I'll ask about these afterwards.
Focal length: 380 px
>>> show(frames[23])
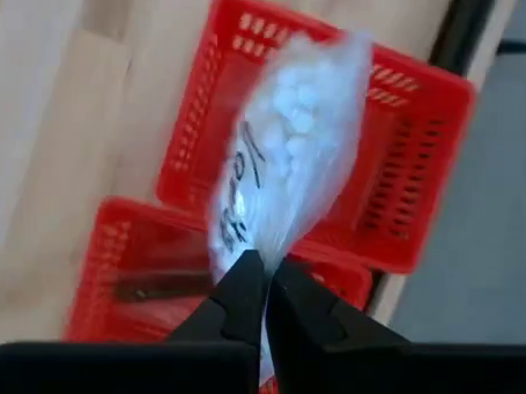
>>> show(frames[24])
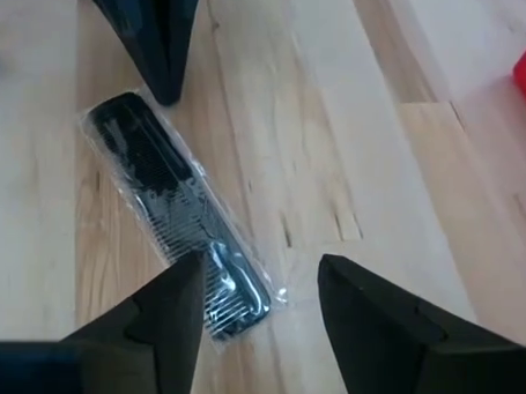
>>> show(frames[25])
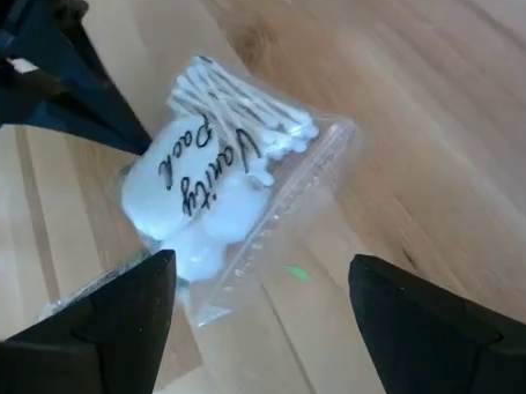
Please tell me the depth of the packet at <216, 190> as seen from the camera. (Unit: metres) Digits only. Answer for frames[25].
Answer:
0.146
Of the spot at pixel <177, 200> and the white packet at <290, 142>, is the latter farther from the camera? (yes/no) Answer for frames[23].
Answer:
no
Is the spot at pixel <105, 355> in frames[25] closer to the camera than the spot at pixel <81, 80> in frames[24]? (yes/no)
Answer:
yes
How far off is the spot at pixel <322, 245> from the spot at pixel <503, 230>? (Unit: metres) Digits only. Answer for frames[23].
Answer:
1.229
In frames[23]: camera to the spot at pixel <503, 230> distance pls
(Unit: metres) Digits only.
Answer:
1.220
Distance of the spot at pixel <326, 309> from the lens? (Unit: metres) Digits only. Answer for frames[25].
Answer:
0.139
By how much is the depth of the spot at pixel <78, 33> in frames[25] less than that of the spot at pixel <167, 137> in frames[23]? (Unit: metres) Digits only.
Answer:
0.076
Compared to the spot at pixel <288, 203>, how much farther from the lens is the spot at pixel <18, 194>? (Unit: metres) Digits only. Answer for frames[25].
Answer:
0.123
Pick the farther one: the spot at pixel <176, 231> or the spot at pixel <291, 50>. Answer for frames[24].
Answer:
spot at pixel <291, 50>
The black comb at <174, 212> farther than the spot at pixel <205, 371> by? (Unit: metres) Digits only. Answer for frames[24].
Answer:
0.024
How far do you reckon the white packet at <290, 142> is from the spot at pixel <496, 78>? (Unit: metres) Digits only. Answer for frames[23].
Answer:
1.292
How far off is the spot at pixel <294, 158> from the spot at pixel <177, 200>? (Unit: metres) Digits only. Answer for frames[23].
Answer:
0.103
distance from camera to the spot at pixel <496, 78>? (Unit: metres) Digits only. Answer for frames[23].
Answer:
1.168
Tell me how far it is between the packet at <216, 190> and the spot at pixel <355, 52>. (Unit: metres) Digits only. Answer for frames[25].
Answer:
0.077
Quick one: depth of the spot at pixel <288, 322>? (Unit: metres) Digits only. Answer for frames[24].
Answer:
0.159
